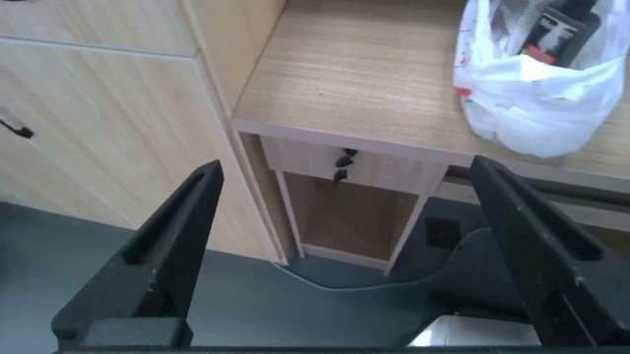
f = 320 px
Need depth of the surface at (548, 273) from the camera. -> about 8.4 cm
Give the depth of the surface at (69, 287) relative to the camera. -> about 104.9 cm
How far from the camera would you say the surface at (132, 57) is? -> about 37.2 cm
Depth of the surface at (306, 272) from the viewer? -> about 102.8 cm
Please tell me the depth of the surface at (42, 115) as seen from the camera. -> about 52.1 cm
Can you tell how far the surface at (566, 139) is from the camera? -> about 36.0 cm
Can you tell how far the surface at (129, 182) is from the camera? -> about 68.0 cm
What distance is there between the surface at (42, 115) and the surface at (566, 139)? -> about 74.0 cm
